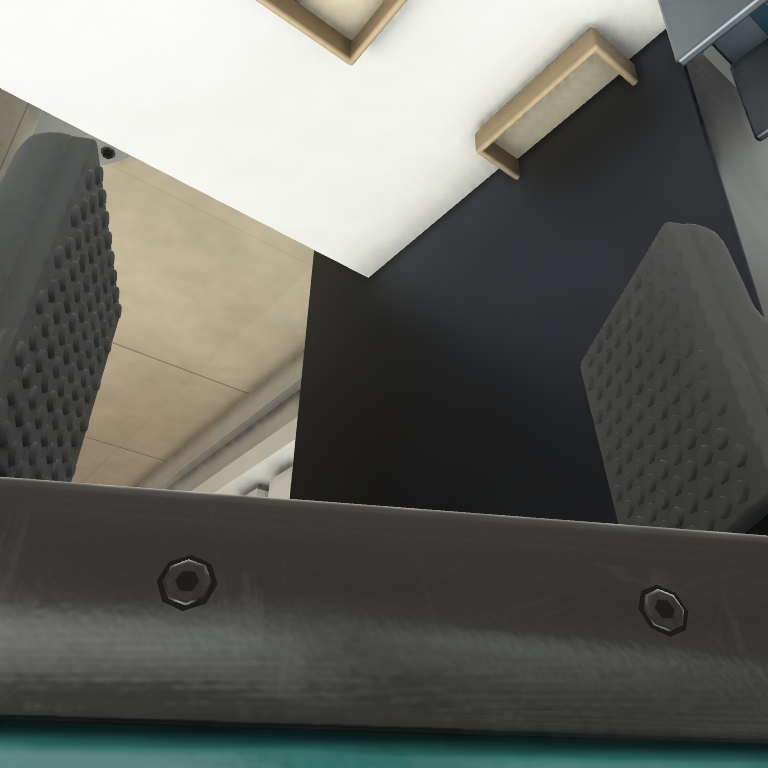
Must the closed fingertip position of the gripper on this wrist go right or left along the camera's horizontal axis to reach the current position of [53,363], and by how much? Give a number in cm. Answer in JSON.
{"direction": "left", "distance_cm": 4.3}

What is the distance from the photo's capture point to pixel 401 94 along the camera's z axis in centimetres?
42.8

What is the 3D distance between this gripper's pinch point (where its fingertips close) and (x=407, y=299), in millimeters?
383

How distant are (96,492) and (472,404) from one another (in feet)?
1.16

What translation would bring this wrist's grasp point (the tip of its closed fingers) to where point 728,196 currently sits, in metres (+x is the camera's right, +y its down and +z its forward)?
(0.153, -0.062, 0.193)

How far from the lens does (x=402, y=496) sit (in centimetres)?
43.5

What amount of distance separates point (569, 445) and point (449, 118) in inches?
8.61

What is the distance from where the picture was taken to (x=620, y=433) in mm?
130

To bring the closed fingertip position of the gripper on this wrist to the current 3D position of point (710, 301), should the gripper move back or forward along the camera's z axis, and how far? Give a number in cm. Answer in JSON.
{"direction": "back", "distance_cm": 2.0}

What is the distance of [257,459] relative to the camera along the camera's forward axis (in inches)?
68.56

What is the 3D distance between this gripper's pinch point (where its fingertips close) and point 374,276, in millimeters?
437

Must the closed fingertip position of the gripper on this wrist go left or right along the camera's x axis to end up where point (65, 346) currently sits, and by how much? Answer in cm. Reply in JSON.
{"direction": "left", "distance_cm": 4.4}

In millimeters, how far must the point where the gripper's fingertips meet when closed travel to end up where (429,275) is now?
373

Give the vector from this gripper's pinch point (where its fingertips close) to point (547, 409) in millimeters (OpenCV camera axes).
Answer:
(82, 33, 233)

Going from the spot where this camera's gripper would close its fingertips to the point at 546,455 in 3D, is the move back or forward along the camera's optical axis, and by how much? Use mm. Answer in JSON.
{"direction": "forward", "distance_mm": 223}

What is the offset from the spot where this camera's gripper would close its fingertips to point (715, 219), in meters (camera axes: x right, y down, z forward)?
(0.146, -0.052, 0.190)

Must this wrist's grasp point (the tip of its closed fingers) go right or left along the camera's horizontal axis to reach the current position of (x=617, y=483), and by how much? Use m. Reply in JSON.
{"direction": "right", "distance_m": 0.042}

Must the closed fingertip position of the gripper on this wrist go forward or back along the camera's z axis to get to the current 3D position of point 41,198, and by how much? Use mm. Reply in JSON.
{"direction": "back", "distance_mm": 33}

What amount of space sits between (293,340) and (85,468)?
117.9cm

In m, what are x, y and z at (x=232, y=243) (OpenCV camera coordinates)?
(-0.333, -0.309, 1.608)
